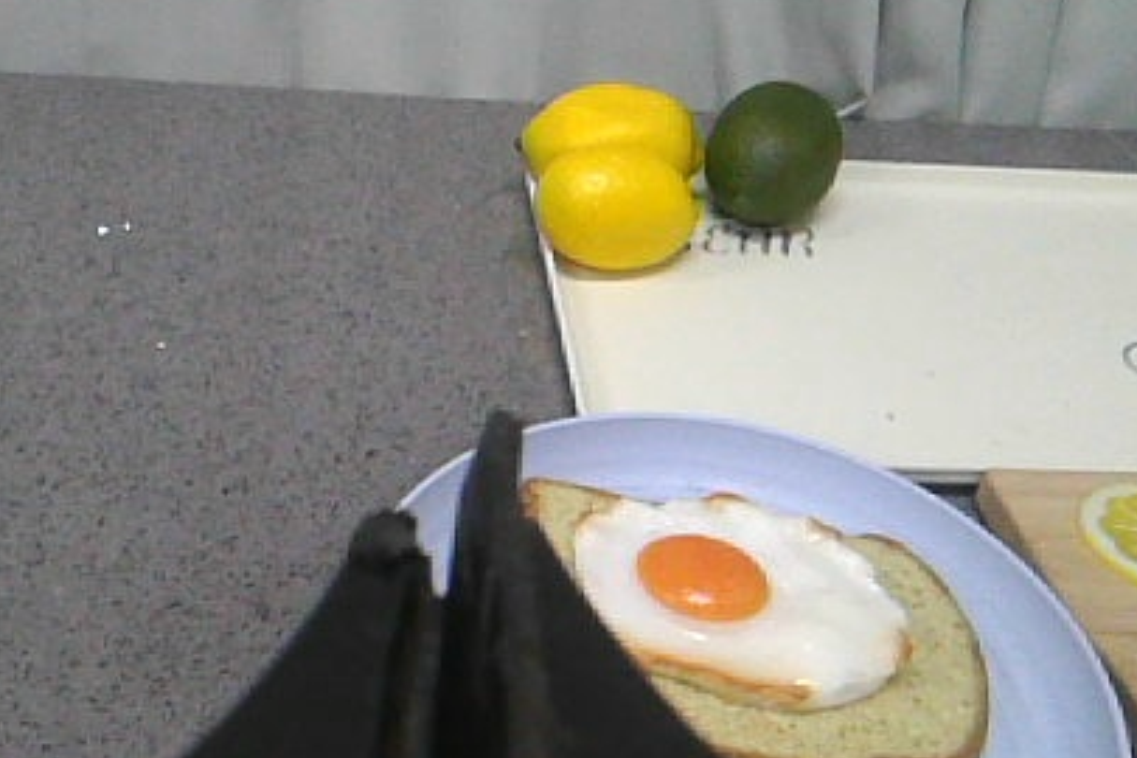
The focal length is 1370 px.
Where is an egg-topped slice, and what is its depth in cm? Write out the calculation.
Pixel: (739, 599)
Opposite edges: (573, 547), (908, 650)
Apparent size = √((908 − 573)² + (650 − 547)²) = 350 px
Actual size ≈ 10.4 cm
Distance from the camera = focal length × actual size / apparent size = 1370 × 10.4 / 350 = 40.7 cm
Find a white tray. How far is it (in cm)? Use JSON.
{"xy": [964, 321], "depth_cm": 63.4}
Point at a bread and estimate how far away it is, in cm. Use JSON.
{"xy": [885, 753], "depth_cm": 38.6}
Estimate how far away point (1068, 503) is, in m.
0.498
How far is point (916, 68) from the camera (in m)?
0.824
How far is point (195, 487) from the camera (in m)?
0.500
